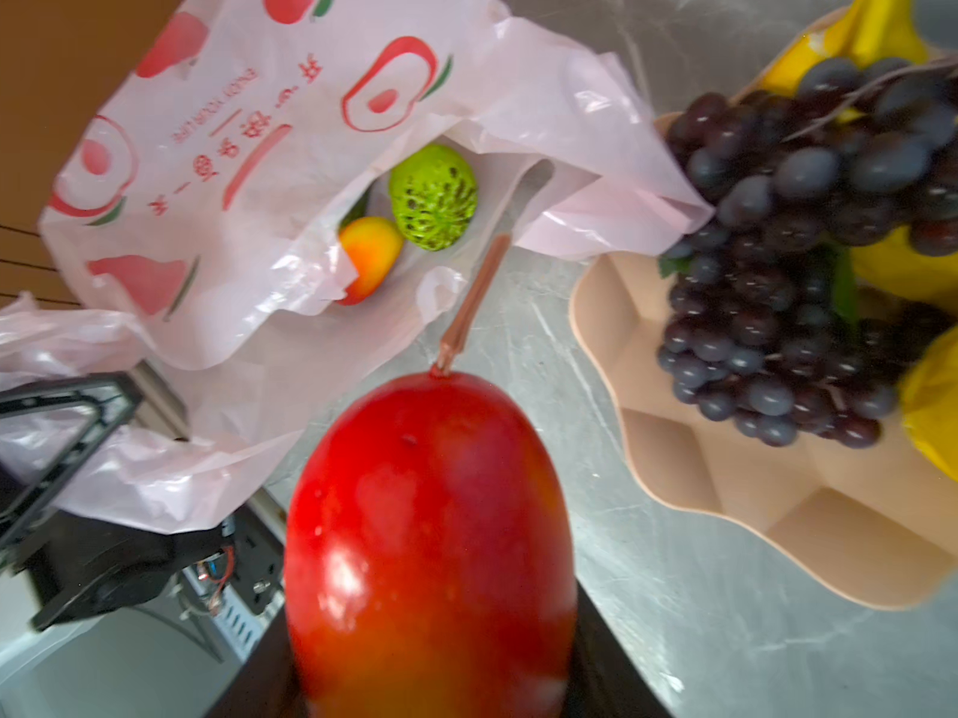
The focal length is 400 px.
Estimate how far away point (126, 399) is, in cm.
17.4
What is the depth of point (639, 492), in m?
0.275
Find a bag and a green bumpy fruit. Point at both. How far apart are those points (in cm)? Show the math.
Bag: pixel (275, 103), depth ≈ 26.8 cm
Green bumpy fruit: pixel (431, 180), depth ≈ 28.1 cm
Gap in the image plane ≈ 11.2 cm
Depth gap = 28.1 - 26.8 = 1.3 cm
Total distance = √(gap in the image plane² + depth gap²) = √(11.2² + 1.3²) = 11.3 cm
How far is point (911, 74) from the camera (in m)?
0.141
